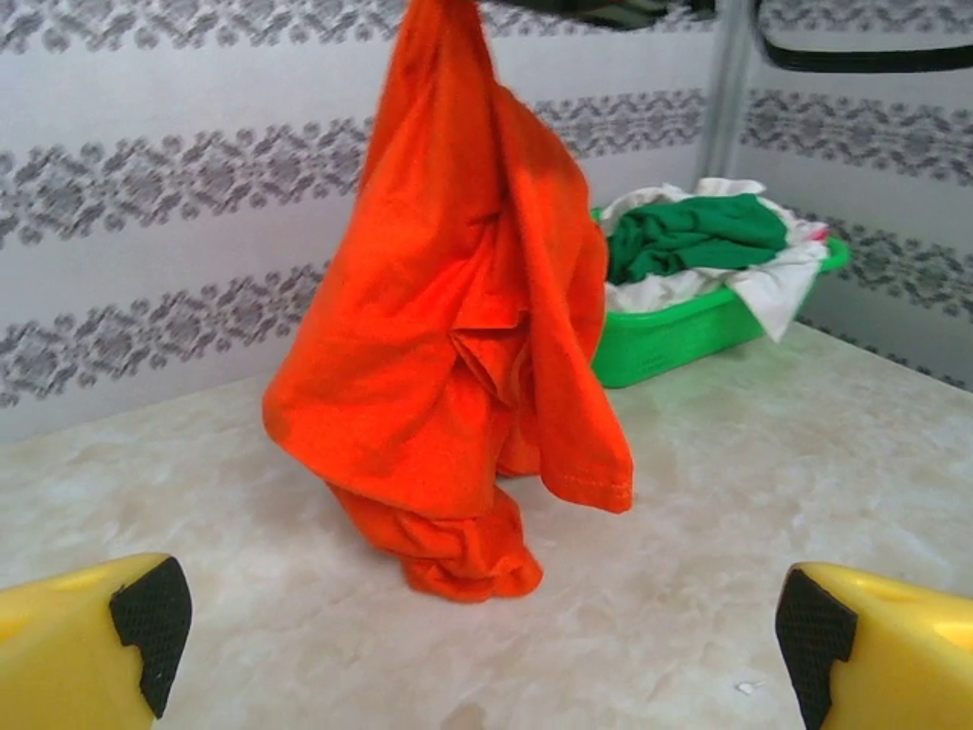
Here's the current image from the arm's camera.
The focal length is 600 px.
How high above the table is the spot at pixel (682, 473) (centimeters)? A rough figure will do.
0
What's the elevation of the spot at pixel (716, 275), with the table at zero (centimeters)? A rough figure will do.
11
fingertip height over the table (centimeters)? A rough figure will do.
24
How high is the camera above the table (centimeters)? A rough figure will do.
32
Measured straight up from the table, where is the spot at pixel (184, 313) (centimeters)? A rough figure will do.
8
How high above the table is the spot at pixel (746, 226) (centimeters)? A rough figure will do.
14
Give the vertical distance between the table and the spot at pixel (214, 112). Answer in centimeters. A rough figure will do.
25
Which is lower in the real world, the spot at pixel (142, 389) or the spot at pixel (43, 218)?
spot at pixel (142, 389)
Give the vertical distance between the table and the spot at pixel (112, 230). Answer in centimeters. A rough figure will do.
17
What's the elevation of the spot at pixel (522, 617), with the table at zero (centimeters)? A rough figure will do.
0
